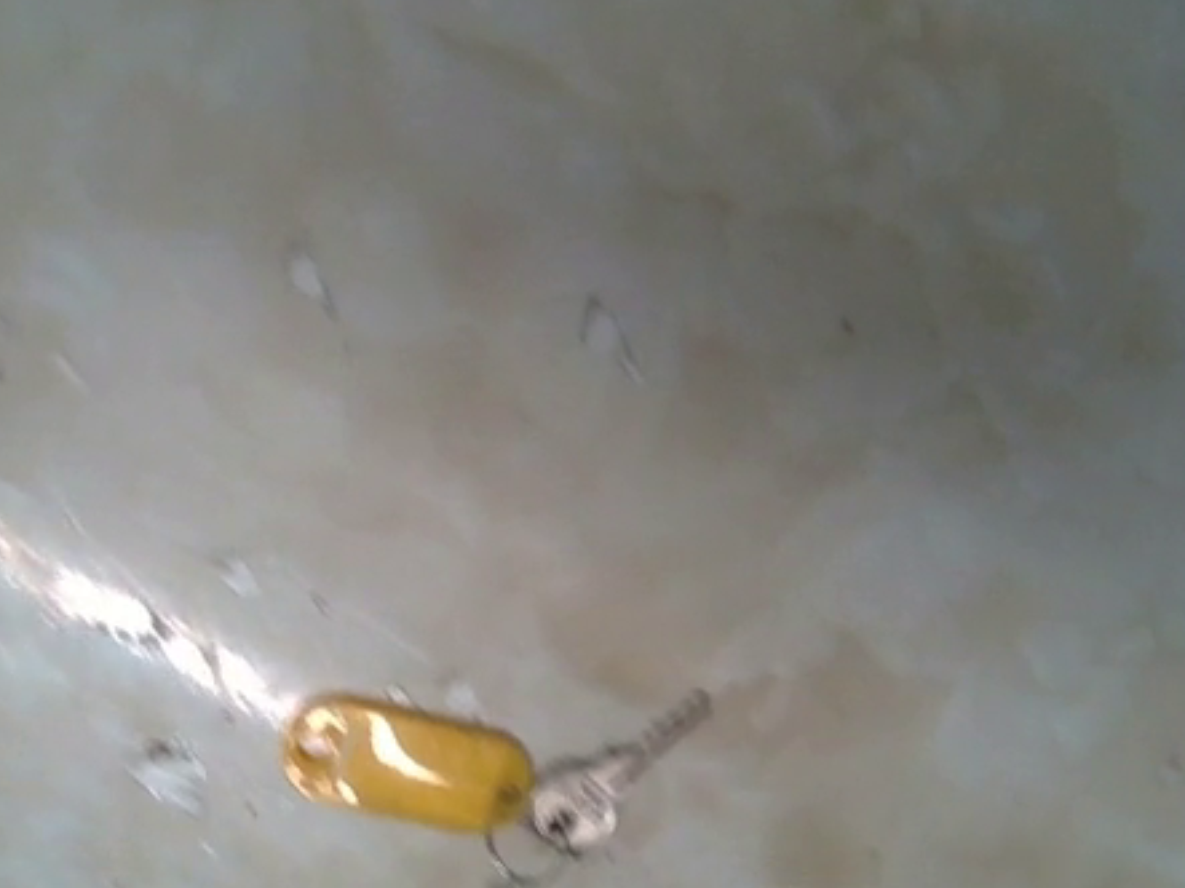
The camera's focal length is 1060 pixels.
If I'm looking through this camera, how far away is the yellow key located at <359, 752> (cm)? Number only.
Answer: 20.3
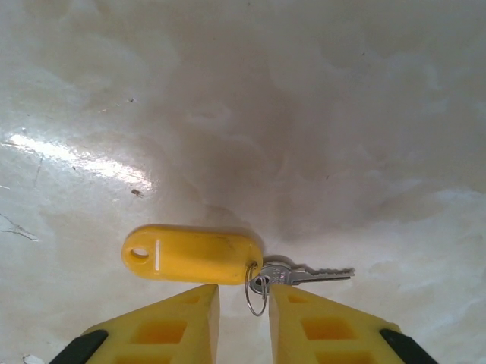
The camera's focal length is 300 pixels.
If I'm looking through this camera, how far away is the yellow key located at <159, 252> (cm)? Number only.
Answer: 10.1
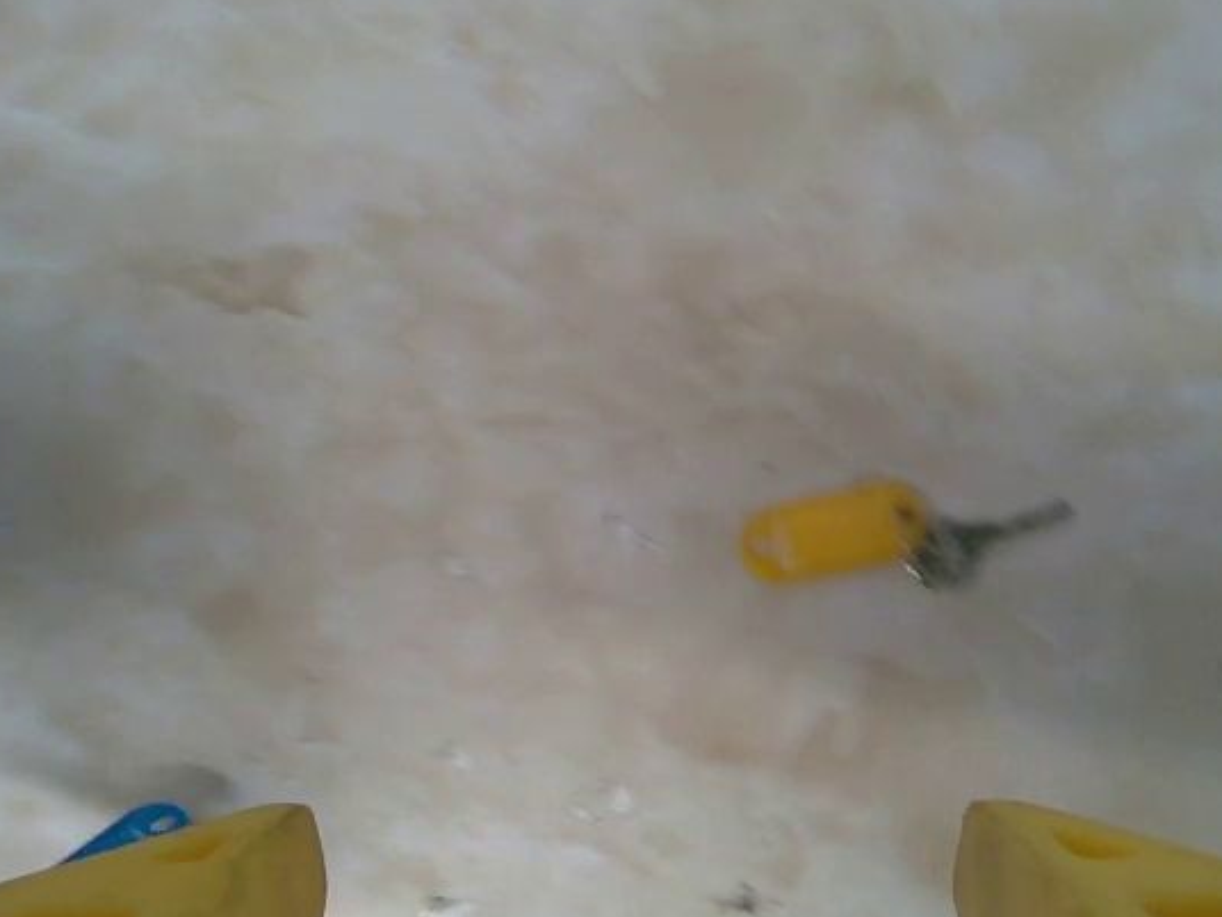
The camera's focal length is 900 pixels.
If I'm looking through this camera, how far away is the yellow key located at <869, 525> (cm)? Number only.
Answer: 23.2
